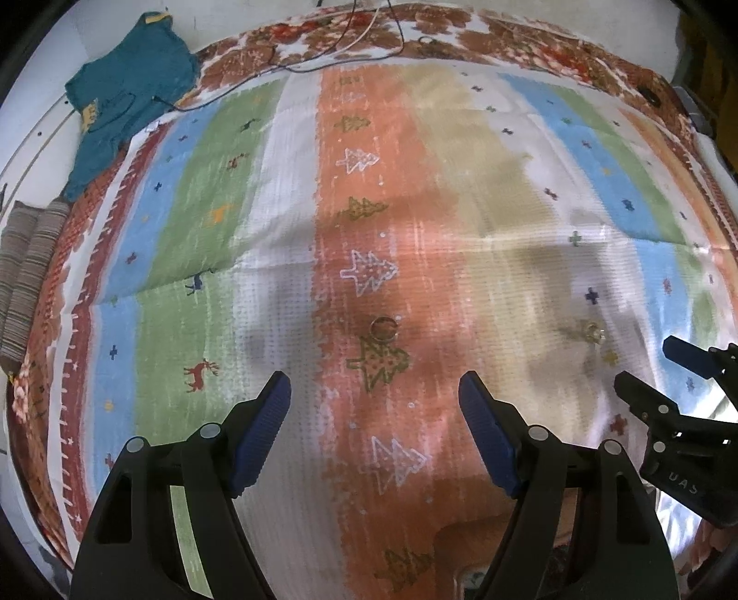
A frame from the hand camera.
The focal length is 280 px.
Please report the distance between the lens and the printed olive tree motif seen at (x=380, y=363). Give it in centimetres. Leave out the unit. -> 18.4
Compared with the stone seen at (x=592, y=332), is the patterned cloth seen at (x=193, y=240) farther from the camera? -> Yes
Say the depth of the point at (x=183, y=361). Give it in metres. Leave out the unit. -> 0.187
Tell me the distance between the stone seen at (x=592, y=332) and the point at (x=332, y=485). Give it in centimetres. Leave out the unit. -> 22.6
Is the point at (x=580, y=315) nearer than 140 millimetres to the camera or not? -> No
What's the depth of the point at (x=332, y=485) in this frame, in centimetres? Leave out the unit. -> 14.9
